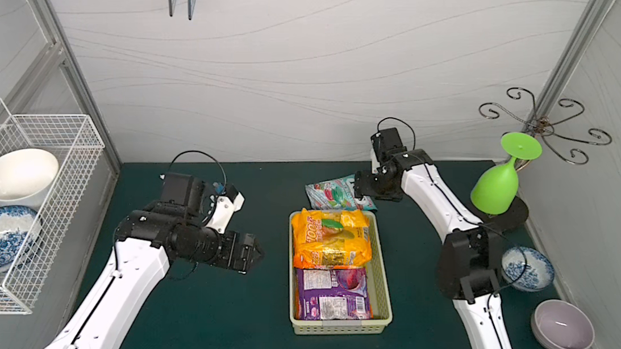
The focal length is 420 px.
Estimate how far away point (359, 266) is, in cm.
95.3
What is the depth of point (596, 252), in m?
0.779
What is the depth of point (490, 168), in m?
0.889
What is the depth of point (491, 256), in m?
0.693
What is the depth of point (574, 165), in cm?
79.3
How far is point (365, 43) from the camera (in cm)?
99.1
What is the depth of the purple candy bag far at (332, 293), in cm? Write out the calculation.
Real size: about 11.7 cm
Edge pixels: (332, 267), (332, 319)
Apparent size = 319 - 267 = 52 px
Depth = focal length * real size / apparent size = 420 * 11.7 / 52 = 94.5 cm
